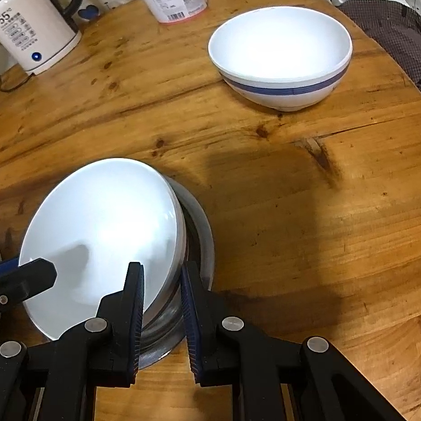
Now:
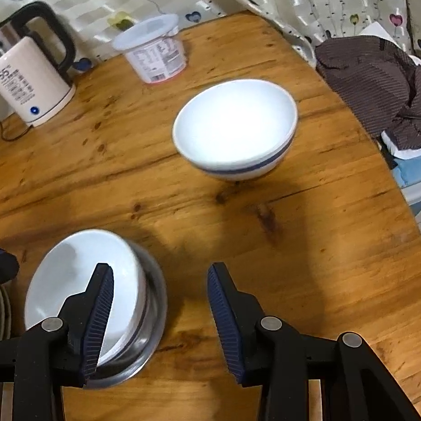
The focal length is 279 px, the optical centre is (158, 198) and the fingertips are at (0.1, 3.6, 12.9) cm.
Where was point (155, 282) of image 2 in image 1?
[197, 223]
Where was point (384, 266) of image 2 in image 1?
out of view
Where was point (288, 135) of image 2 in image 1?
[343, 60]
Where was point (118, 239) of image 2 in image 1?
[147, 168]
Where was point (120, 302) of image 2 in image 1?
[155, 255]
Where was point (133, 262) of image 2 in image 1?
[171, 194]
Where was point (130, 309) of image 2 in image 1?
[164, 272]
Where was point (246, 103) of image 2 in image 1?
[289, 27]
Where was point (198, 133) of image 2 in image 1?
[237, 52]
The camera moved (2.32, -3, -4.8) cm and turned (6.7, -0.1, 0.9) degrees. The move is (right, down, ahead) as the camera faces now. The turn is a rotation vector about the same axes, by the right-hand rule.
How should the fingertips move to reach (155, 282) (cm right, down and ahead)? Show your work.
In image 1: (197, 223)
Lens distortion: small
Without the rotation = (197, 223) rotated by (-6.7, 0.1, -0.9) degrees = (199, 256)
Disparity in x = 199 − 155 = 44 px
Pixels from centre = 199 − 158 = 41 px
Depth = (focal length × move right − pixels from centre × move ahead) / disparity = (279 × 2.32 − 41 × (-4.8)) / 44 = (647.28 − (-196.8)) / 44 = 844.08 / 44 = 19.2 cm
Right of the camera ≈ -0.2 cm
Down from the camera ≈ 6.0 cm
Offset = (right, down, depth) − fingertips = (-0.2, 6.0, 19.2) − (0.1, 3.6, 12.9) = (-0.3, 2.4, 6.3) cm
Would closing now pinch that exact spot? no
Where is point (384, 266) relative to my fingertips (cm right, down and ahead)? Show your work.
In image 1: out of view, so can't triangulate
Depth by eye ≈ 15.7 cm
Right of the camera ≈ 17.3 cm
Down from the camera ≈ 5.2 cm
Offset = (right, down, depth) − fingertips = (17.3, 5.2, 15.7) − (0.1, 3.6, 12.9) = (17.2, 1.6, 2.8) cm
Would closing now pinch that exact spot? no
